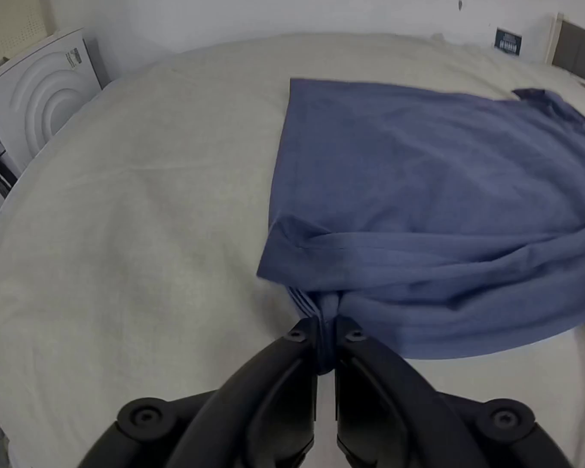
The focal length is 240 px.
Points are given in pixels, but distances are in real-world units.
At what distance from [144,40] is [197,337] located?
120.7 cm

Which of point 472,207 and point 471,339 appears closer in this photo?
point 471,339

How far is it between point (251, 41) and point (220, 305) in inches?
32.49

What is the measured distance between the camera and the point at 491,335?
11.2 cm

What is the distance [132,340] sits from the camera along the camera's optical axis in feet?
0.476

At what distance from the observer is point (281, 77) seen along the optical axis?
353 millimetres

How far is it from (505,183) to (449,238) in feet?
0.348

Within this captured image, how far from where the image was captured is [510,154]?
0.188m

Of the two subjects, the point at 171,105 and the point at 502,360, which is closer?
the point at 502,360

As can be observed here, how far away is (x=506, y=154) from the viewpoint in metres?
0.189

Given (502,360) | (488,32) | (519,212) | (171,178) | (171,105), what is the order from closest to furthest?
(502,360)
(519,212)
(171,178)
(171,105)
(488,32)

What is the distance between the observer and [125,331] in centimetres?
14.9

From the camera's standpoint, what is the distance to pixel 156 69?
600mm

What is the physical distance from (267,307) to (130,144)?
1.042 feet

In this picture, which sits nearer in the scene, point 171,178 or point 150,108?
point 171,178

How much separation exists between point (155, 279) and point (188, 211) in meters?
0.066

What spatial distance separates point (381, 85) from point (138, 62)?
3.694 feet

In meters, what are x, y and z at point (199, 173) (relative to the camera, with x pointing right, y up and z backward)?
(-0.094, 0.059, -0.230)

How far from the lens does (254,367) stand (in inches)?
2.93

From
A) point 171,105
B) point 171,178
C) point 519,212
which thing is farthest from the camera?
point 171,105

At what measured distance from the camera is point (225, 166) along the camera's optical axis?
231mm

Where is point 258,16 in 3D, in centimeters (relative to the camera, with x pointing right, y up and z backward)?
(-15.7, 80.5, -67.2)

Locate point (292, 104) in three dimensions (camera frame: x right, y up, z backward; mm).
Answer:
(-4, 159, -275)
